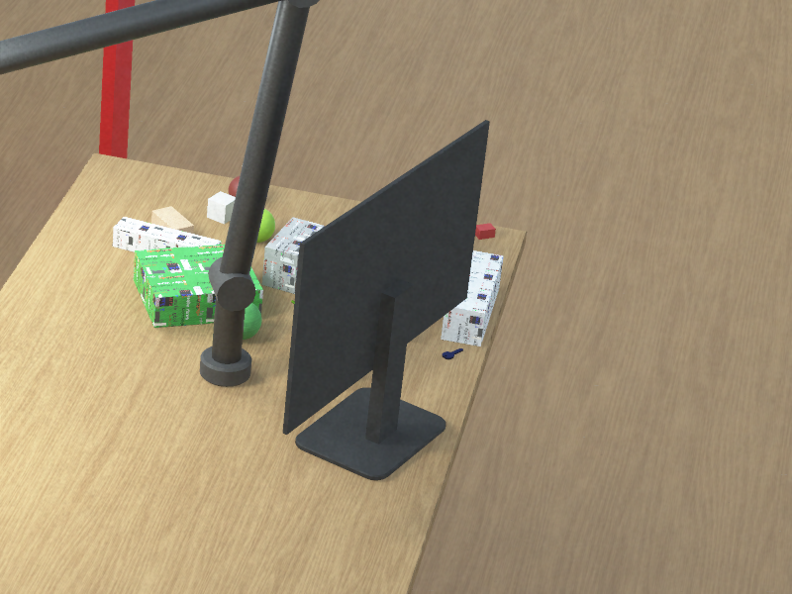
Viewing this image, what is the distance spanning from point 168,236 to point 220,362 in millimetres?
415

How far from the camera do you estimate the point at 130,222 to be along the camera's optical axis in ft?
15.019

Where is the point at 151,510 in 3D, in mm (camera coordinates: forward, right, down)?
(3901, -368, 322)

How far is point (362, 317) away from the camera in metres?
3.949

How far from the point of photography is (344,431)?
13.520 feet

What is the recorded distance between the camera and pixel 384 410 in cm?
407.2

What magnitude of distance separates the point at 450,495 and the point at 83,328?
1.297 m

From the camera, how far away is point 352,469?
4.035 metres

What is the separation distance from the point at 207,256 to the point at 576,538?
4.064 ft

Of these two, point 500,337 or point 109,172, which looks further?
point 500,337

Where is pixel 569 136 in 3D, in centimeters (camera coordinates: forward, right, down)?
(691.2, 46.4, -43.0)

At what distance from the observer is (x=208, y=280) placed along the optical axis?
14.397 ft

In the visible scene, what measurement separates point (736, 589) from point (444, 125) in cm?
205.9

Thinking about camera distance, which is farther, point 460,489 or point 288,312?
point 460,489

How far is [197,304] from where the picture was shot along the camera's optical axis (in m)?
4.355

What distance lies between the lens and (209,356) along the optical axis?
4.226m

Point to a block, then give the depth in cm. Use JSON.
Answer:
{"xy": [220, 207], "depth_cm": 467.6}

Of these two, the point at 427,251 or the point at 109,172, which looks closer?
the point at 427,251
